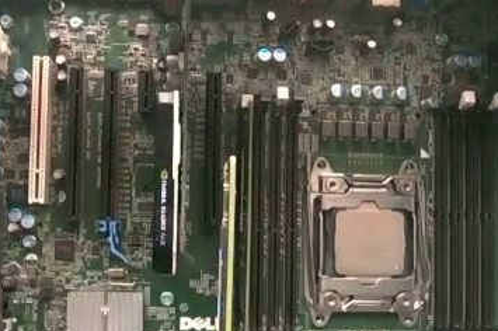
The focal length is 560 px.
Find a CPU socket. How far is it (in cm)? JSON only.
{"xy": [365, 226], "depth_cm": 33.7}
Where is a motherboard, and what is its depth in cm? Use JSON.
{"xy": [312, 138], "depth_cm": 34.4}
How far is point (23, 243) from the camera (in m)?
0.328
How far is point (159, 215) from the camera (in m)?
0.266
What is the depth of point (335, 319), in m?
0.341
